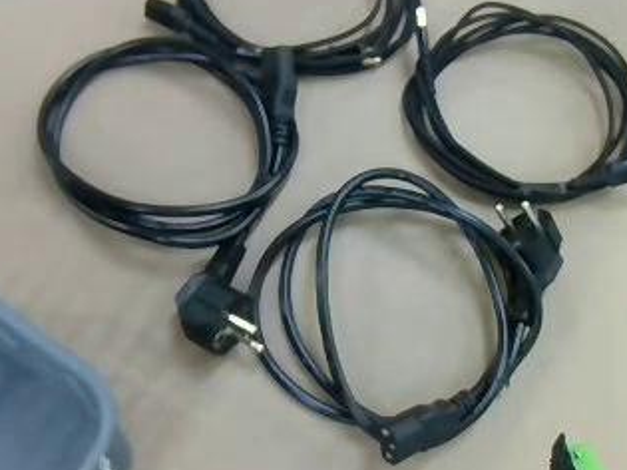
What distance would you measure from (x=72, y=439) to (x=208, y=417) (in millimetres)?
77

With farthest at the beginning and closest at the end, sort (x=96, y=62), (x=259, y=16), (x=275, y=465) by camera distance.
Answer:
1. (x=259, y=16)
2. (x=96, y=62)
3. (x=275, y=465)

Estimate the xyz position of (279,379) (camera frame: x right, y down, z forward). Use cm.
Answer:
(-1.9, 7.9, 39.1)

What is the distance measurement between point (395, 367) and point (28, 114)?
0.28m

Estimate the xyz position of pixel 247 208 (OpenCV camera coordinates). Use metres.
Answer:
(-0.038, -0.016, 0.417)

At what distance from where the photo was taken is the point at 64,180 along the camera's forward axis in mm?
411

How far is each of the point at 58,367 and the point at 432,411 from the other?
19.2 cm

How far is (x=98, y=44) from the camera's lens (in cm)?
47.0

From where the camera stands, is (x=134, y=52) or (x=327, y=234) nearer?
(x=327, y=234)

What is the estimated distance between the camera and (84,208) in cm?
41.0

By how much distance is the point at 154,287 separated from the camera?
1.341 feet

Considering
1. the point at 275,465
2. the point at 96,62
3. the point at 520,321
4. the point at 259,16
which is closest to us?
the point at 275,465

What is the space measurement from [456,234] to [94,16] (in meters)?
0.29

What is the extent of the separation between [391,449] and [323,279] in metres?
0.10

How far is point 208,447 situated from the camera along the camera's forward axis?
37.6 cm

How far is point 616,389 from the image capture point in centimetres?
41.1

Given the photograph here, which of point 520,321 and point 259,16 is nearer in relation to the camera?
point 520,321

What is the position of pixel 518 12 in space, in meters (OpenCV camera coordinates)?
(0.146, -0.163, 0.494)

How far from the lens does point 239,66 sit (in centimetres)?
46.0

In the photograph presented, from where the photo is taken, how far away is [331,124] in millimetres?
461

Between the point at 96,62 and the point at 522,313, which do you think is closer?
the point at 522,313

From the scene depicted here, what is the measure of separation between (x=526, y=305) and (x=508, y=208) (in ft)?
0.25

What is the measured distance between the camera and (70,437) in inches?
14.58
